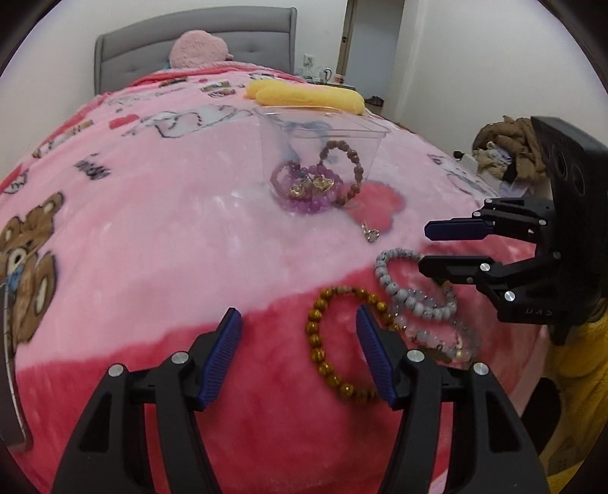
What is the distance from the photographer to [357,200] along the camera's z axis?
0.690ft

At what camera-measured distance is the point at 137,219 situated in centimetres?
15.8

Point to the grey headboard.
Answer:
[152, 49]

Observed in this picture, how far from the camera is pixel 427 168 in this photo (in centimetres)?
29.6

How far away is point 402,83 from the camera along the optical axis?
1913 millimetres

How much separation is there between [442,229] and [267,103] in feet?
1.526

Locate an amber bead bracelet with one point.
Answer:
(323, 338)

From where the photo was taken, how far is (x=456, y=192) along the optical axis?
0.841 ft

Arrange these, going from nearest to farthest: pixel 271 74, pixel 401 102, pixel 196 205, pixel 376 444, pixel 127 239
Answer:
pixel 376 444 < pixel 127 239 < pixel 196 205 < pixel 271 74 < pixel 401 102

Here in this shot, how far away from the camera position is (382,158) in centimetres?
28.9

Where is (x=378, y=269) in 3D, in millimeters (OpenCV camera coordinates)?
(50, 9, 145)

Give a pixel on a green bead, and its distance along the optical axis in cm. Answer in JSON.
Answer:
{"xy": [414, 285], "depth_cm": 15.0}

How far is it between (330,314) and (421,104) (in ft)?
8.873

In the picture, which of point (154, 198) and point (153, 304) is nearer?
point (153, 304)

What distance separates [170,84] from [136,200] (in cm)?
119.5

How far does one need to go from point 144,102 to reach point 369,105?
3.509 metres

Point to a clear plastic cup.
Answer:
(319, 133)

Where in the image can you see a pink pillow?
(200, 49)

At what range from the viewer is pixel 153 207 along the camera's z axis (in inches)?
6.69

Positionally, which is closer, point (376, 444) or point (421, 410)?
point (421, 410)

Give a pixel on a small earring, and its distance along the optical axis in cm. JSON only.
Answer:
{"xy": [371, 234], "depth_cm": 18.0}

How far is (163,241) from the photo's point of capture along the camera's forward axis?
0.480 feet

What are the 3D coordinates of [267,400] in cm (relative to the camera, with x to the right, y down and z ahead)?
(-1.6, 6.8, 9.3)
